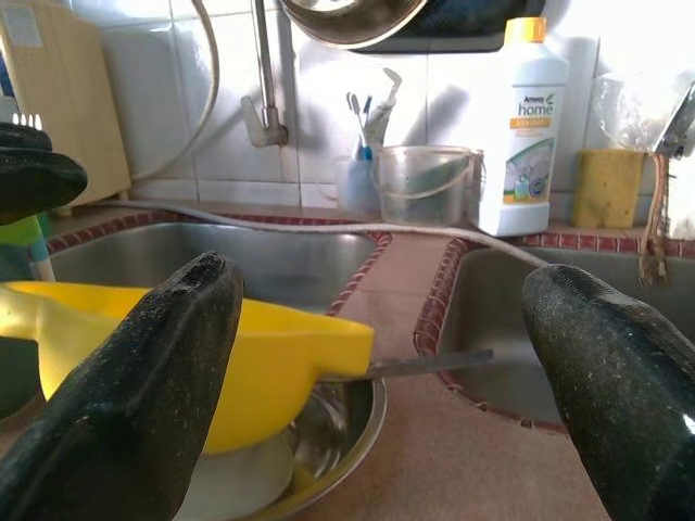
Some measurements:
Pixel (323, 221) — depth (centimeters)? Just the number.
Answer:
60.0
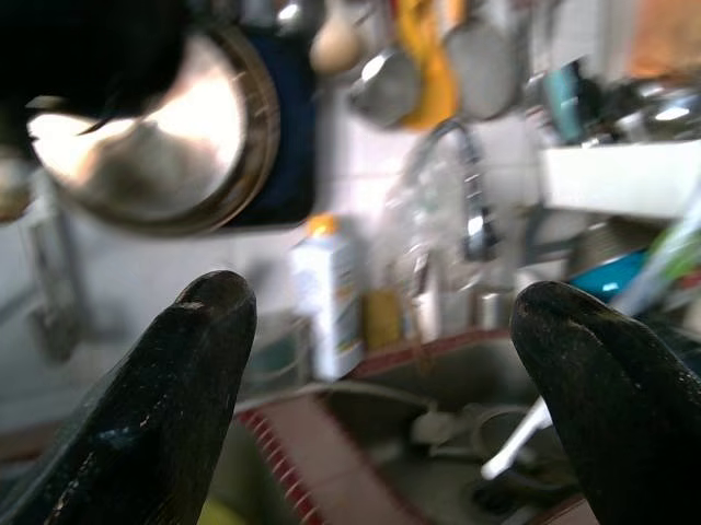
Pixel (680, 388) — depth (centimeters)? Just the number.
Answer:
6.2
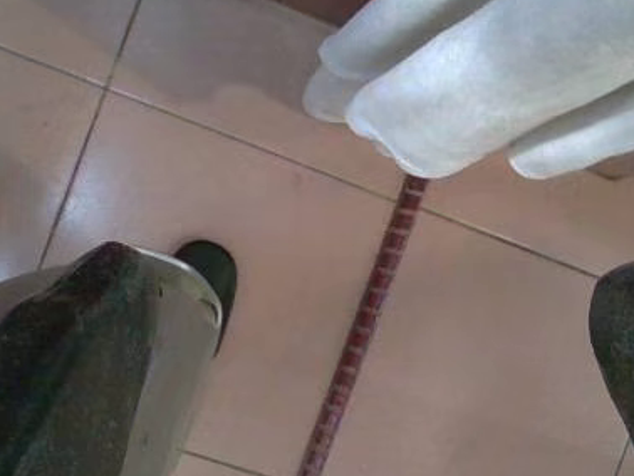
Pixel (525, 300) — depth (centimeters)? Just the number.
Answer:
68.3
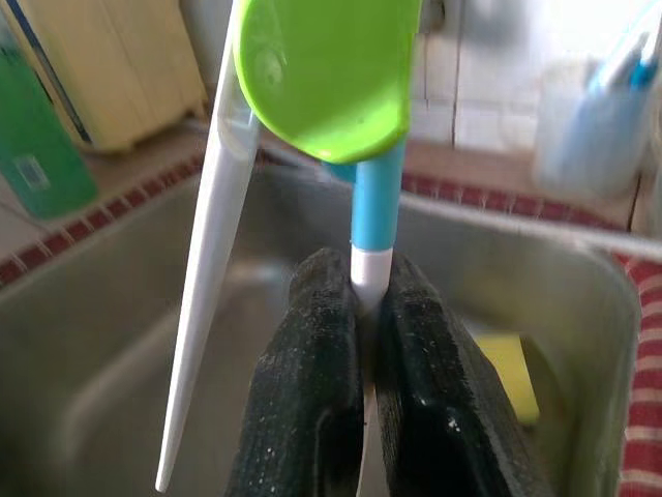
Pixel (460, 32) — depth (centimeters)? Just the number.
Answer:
33.4
